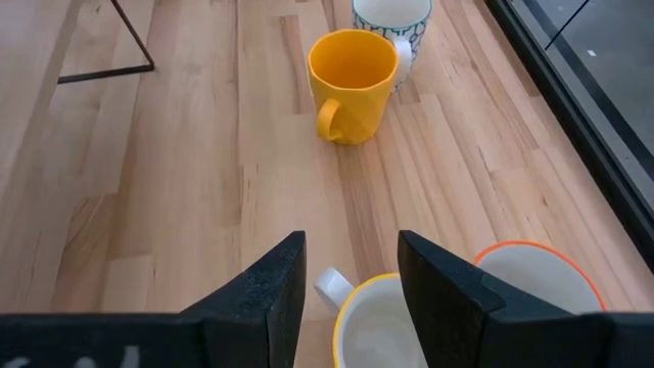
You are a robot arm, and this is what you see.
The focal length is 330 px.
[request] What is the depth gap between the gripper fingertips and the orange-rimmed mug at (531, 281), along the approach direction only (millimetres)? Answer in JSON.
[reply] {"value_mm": 96}
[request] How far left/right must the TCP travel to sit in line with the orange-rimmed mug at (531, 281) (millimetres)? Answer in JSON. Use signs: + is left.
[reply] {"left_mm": -132}
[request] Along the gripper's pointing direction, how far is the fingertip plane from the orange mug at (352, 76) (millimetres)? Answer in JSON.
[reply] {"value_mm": 302}
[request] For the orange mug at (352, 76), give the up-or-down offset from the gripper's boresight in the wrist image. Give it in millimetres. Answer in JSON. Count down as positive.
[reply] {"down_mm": -40}
